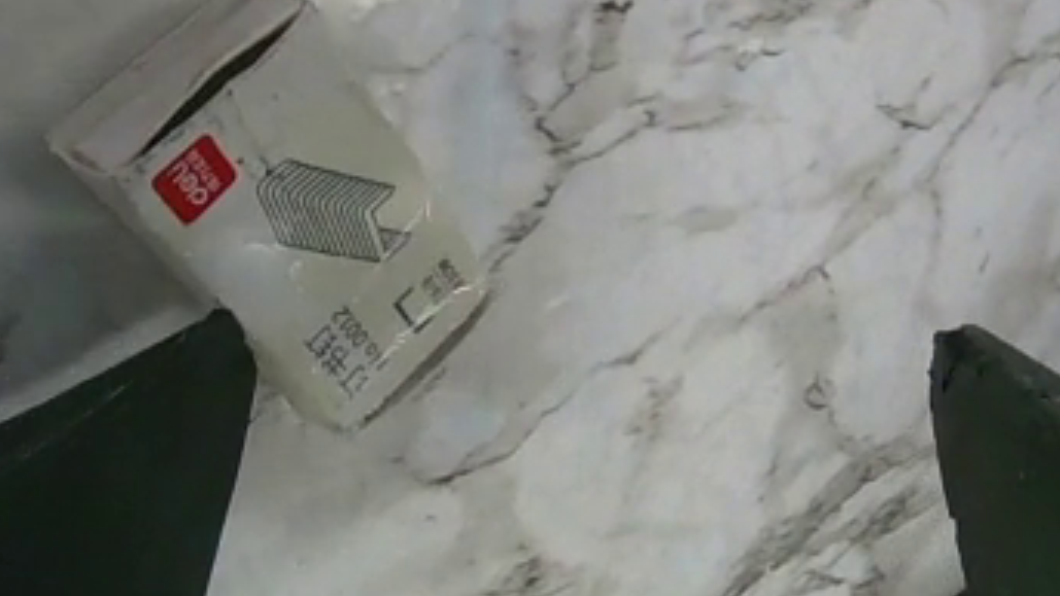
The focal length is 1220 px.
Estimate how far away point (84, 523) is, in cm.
10.4
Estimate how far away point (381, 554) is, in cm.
20.5
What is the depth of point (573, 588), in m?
0.249
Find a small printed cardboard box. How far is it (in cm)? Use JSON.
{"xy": [239, 149], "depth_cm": 14.2}
